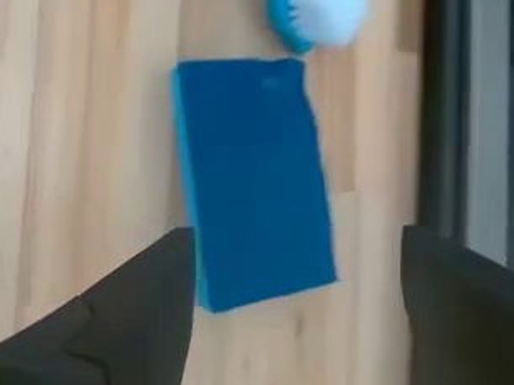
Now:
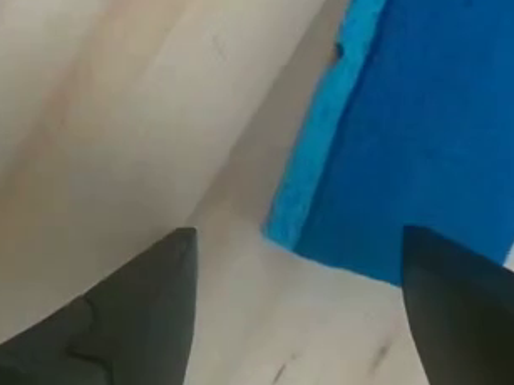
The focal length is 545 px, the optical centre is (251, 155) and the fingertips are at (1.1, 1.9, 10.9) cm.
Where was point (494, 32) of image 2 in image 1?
[258, 149]
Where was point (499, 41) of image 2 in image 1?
[263, 151]
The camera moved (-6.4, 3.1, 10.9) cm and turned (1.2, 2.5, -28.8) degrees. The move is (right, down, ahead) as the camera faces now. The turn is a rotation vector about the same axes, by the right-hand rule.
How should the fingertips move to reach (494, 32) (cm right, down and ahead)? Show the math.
In image 1: (258, 149)
Lens distortion: small
Corrected for the turn = (258, 149) rotated by (-1.2, -2.5, 28.8) degrees = (234, 158)
Disparity in x = 234 - 494 = -260 px
Pixels from centre = 234 - 251 = -17 px
Depth = (focal length * move right - pixels from centre * move ahead) / disparity = (545 * (-6.4) - (-17) * 10.9) / (-260) = (-3488 - (-185.3)) / (-260) = -3302.7 / (-260) = 12.7 cm
Right of the camera = (x - centre x) * depth / focal length = (494 - 251) * 12.7 / 545 = 5.7 cm
Down from the camera = (y - centre y) * depth / focal length = (32 - 155) * 12.7 / 545 = -2.9 cm
From the fingertips = (right, down, depth) - fingertips = (5.7, -2.9, 12.7) - (1.1, 1.9, 10.9) = (4.6, -4.8, 1.8) cm
Between the fingers? no
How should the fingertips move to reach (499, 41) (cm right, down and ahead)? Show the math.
In image 1: (263, 151)
Lens distortion: small
Corrected for the turn = (263, 151) rotated by (-1.2, -2.5, 28.8) degrees = (238, 162)
Disparity in x = 238 - 499 = -261 px
Pixels from centre = 238 - 251 = -13 px
Depth = (focal length * move right - pixels from centre * move ahead) / disparity = (545 * (-6.4) - (-13) * 10.9) / (-261) = (-3488 - (-141.7)) / (-261) = -3346.3 / (-261) = 12.8 cm
Right of the camera = (x - centre x) * depth / focal length = (499 - 251) * 12.8 / 545 = 5.8 cm
Down from the camera = (y - centre y) * depth / focal length = (41 - 155) * 12.8 / 545 = -2.7 cm
From the fingertips = (right, down, depth) - fingertips = (5.8, -2.7, 12.8) - (1.1, 1.9, 10.9) = (4.7, -4.6, 1.9) cm
Between the fingers? no
